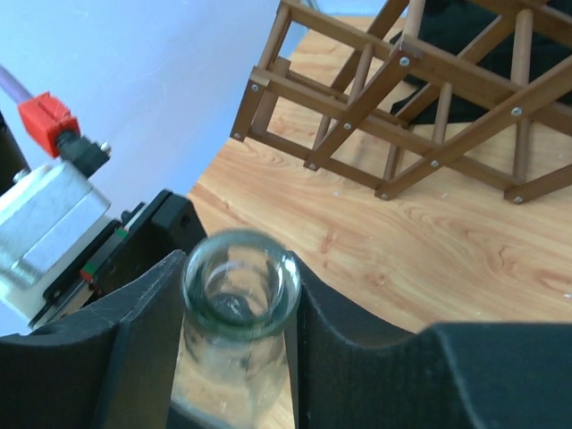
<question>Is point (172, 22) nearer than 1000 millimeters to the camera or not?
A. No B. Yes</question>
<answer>B. Yes</answer>
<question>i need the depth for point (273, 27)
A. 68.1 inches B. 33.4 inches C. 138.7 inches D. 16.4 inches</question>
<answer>D. 16.4 inches</answer>
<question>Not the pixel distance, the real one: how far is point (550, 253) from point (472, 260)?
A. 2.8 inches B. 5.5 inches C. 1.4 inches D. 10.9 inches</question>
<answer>A. 2.8 inches</answer>
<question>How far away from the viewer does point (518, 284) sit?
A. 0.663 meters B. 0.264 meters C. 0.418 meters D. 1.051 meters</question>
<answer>C. 0.418 meters</answer>
